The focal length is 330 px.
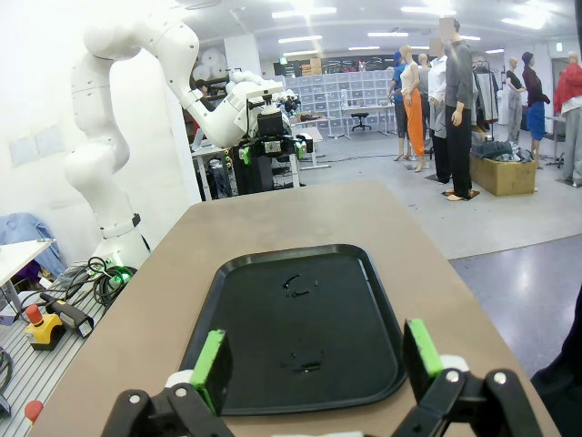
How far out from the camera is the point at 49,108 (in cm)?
172.9

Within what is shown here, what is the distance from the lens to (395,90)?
4.64 meters

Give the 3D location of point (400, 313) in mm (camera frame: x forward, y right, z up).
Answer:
(389, 145, -106)

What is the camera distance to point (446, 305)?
379 mm

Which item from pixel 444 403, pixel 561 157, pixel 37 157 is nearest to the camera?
pixel 444 403

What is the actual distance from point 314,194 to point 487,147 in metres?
3.17

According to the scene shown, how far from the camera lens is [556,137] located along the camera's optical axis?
3.83 m

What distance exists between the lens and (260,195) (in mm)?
970

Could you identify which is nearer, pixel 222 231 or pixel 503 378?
pixel 503 378

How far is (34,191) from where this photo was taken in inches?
77.29

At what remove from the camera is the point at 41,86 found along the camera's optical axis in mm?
1653

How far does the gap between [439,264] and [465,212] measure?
8.794 ft

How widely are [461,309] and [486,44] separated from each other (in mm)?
7600

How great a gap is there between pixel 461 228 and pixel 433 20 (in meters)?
4.73

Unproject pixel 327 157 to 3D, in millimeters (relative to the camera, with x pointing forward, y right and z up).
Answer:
(5334, 709, 1180)

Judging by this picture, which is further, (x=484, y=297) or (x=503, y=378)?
(x=484, y=297)

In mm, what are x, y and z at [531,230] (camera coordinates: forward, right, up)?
(2193, 2024, -15)

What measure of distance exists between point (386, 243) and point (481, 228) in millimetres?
2346

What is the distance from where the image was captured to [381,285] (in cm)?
42.9

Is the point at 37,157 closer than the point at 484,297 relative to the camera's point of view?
No

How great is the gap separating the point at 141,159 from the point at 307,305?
5.705 feet

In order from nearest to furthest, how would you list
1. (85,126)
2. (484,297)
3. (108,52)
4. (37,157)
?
(108,52)
(85,126)
(484,297)
(37,157)

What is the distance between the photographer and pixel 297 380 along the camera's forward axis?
1.063 feet
